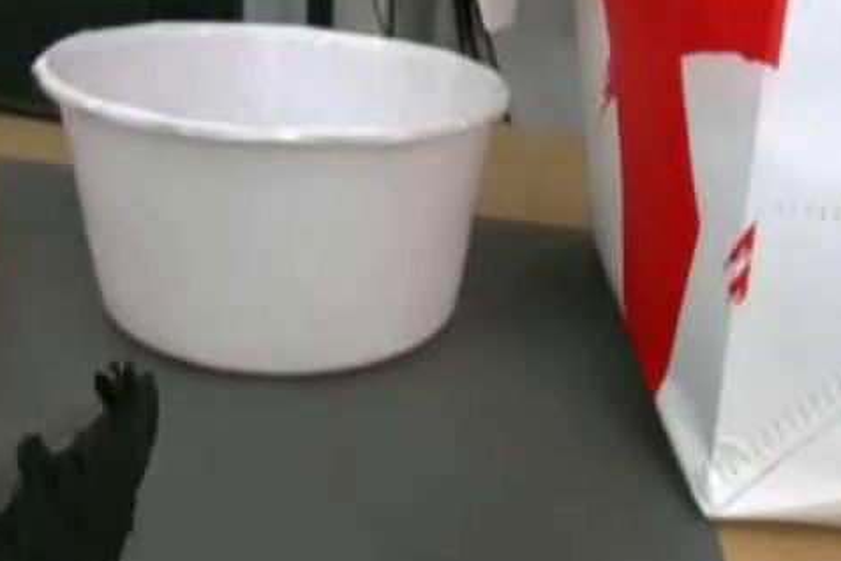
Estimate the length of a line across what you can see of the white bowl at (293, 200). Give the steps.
True size ≈ 18.2 cm
Opposite edges: (80, 192), (473, 207)
Apparent size = √((473 - 80)² + (207 - 192)²) = 393 px
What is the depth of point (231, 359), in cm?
39.0
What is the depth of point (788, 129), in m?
0.30
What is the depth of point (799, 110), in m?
0.29
